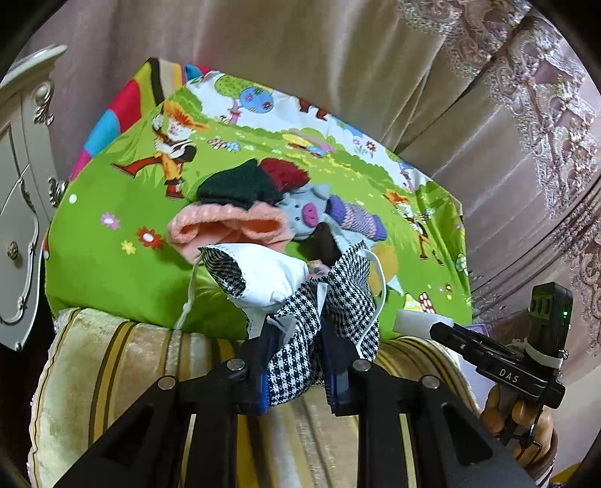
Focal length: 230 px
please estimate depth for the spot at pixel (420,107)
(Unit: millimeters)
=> approx. 527 mm
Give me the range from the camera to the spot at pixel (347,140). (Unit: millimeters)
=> approx. 642 mm
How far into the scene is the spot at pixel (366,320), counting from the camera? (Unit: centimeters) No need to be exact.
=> approx. 12 cm
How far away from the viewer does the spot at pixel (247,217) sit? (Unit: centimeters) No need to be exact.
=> approx. 20 cm
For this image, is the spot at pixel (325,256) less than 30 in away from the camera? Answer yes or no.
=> yes
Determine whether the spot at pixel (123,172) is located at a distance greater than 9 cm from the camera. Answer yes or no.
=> yes
